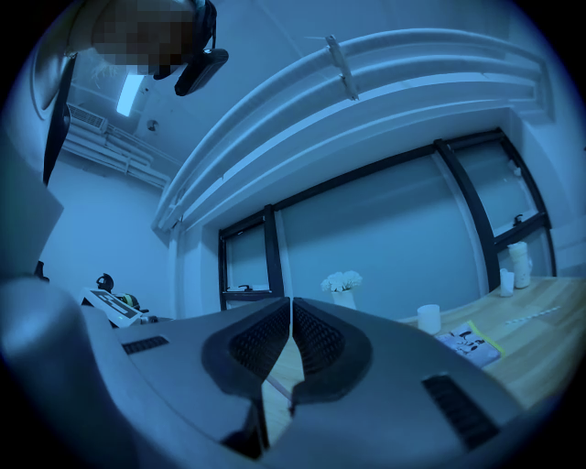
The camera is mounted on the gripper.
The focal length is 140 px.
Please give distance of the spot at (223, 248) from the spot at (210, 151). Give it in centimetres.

121.5

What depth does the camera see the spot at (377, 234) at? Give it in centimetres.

90.4

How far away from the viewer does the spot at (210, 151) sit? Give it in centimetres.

86.2

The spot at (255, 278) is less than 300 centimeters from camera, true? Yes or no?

Yes.

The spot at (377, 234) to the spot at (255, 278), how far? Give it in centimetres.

121.0

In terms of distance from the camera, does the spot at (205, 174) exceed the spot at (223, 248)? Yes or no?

No.

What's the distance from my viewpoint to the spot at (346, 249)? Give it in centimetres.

100.1

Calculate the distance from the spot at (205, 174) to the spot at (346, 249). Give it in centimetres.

136.9

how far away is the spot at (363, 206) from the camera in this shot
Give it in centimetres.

99.3

